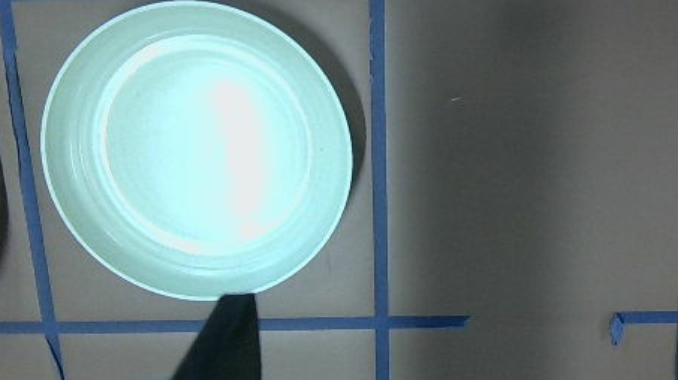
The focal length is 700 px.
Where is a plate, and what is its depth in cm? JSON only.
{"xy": [196, 139], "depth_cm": 46.7}
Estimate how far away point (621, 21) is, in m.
0.456
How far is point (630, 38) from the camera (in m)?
0.459
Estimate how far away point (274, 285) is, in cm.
47.7
